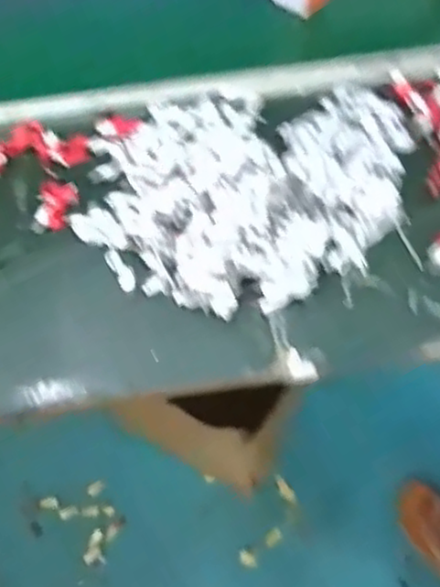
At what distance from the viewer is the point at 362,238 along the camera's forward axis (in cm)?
81.1

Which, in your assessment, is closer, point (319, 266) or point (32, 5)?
point (319, 266)

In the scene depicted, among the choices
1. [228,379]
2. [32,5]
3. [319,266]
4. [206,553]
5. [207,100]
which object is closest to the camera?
[228,379]

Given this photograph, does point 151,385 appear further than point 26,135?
No

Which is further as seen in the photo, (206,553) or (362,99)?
(206,553)

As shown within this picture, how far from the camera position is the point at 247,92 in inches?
38.15

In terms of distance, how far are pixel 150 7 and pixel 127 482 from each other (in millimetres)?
910

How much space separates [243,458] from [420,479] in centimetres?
34.4

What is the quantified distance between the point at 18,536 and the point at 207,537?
0.372 metres

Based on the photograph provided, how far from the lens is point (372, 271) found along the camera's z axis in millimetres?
826

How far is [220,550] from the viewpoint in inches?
55.78

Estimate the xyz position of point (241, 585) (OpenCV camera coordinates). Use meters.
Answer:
(0.042, 0.558, 1.397)

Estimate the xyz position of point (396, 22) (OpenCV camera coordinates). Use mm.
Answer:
(295, -452, 1204)

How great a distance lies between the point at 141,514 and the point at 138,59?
2.918 ft

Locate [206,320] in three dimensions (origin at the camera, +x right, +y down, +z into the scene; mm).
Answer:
(-15, 30, 788)

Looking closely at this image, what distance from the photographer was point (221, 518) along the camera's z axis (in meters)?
1.431

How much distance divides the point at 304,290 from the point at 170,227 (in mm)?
165

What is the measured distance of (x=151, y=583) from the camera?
137.7cm

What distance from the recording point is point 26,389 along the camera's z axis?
76.8 cm

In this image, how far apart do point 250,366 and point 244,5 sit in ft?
2.523

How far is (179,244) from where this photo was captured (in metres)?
0.804

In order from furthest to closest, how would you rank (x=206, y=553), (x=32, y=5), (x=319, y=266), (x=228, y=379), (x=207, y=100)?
(x=206, y=553), (x=32, y=5), (x=207, y=100), (x=319, y=266), (x=228, y=379)

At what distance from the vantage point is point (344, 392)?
56.85 inches
